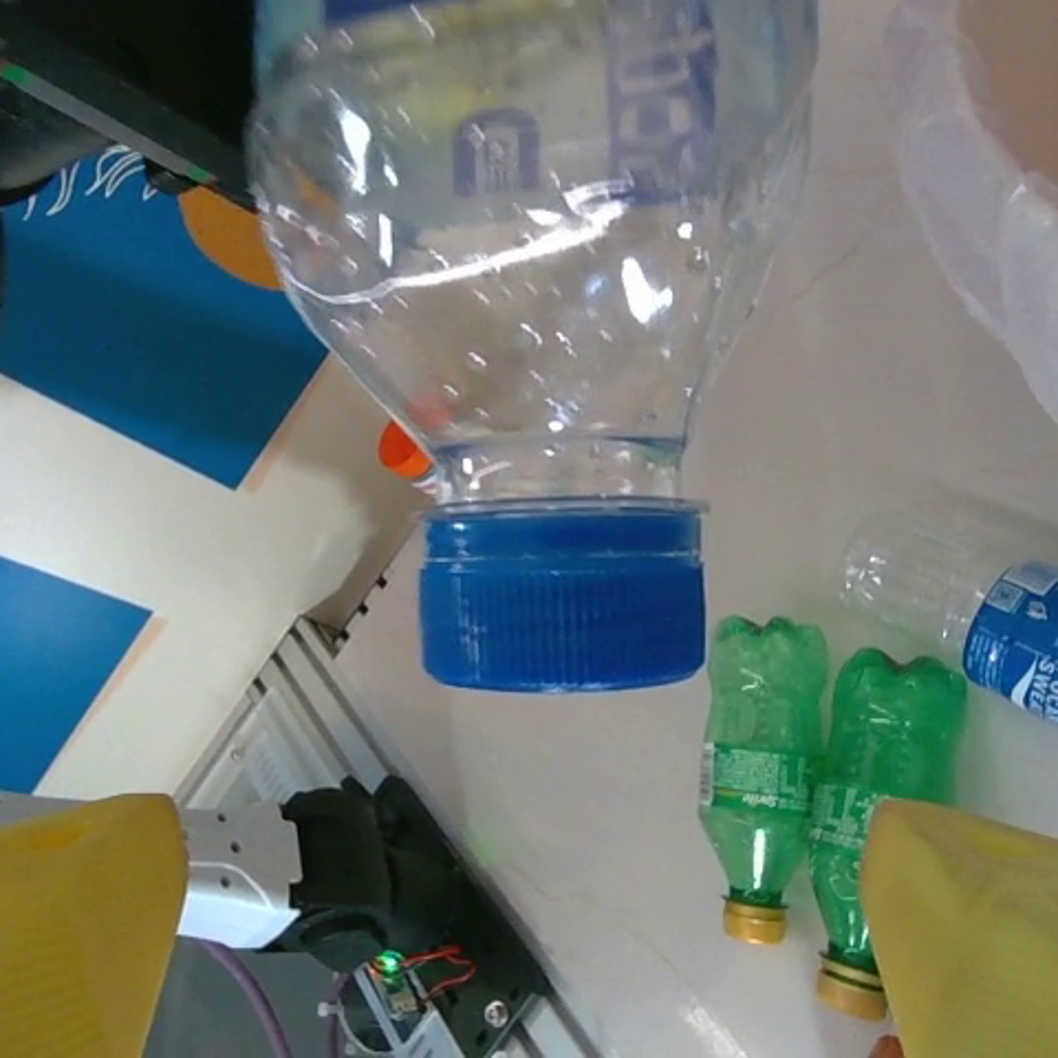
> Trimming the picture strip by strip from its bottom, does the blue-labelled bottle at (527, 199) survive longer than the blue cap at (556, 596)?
Yes
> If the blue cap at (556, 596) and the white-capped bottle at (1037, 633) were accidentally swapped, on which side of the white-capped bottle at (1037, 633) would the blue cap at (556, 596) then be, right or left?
Right
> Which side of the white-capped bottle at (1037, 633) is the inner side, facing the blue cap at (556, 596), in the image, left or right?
Left
